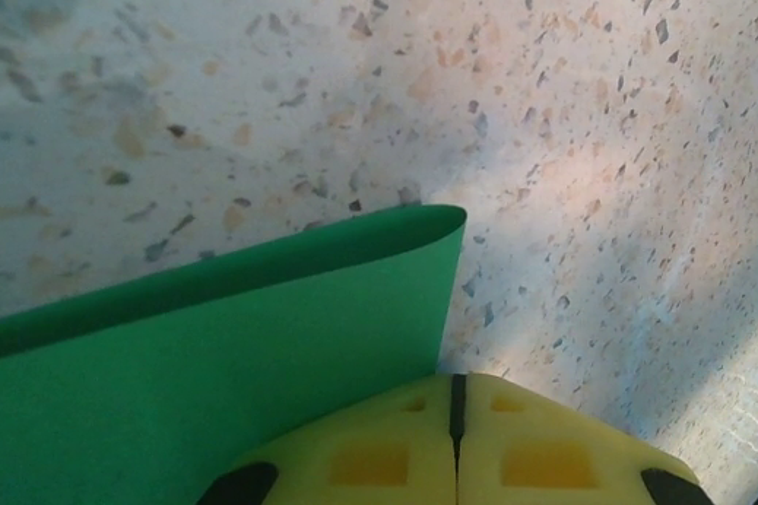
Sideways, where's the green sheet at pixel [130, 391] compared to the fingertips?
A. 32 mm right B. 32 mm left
B. 32 mm left
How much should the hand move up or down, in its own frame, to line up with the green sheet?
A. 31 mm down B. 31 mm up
B. 31 mm up
